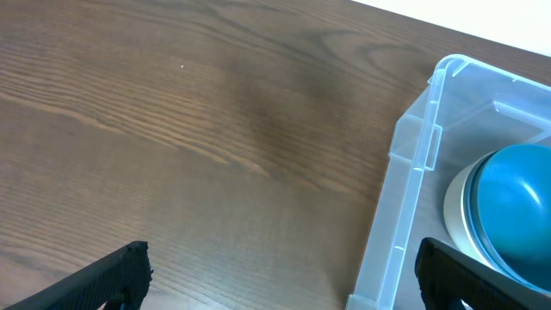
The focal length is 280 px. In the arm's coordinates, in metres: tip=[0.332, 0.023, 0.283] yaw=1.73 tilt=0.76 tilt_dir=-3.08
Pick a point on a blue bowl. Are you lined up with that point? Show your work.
Blue bowl: at (511, 184)
Going straight down, the gripper lands at: (255, 244)
Error right in the image ≈ 0.348 m
Error up in the image ≈ 0.081 m
Image right, in the arm's axes = (cos(yaw), sin(yaw)) = (cos(1.73), sin(1.73)) = (-0.159, 0.987)
Image up, in the arm's axes = (-sin(yaw), cos(yaw)) = (-0.987, -0.159)
Move = error right × image right + error up × image up = 0.348 × (-0.159, 0.987) + 0.081 × (-0.987, -0.159) = (-0.135, 0.331) m
New position = tip + move = (0.332, 0.023) + (-0.135, 0.331) = (0.197, 0.354) m
Distance to move = √((-0.135)² + 0.331²) = 0.357 m
Lined up (within 0.02 m)? 0.357 ≥ 0.02, so no
